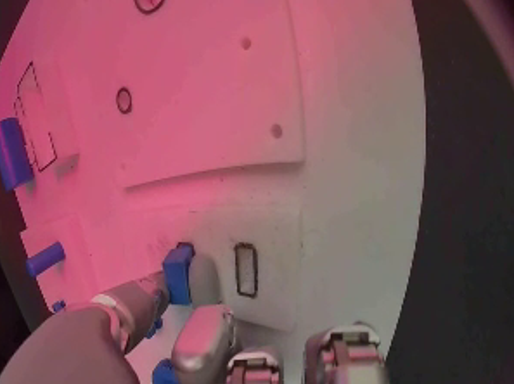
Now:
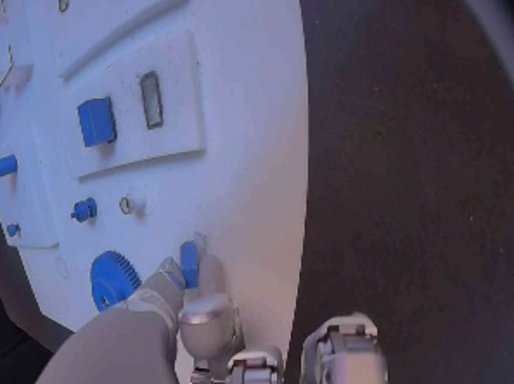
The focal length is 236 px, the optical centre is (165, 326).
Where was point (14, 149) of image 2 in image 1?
[59, 236]
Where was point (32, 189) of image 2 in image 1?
[82, 282]
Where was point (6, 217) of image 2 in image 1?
[46, 288]
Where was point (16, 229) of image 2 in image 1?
[61, 308]
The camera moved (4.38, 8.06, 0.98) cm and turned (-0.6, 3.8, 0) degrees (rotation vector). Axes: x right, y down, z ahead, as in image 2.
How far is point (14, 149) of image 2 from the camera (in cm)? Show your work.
Match in image 1: (59, 236)
Lens distortion: too large to triangulate
Depth by eye ≈ 20.7 cm
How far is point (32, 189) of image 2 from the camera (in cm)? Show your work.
Match in image 1: (82, 282)
Lens distortion: too large to triangulate
Depth by eye ≈ 21.5 cm
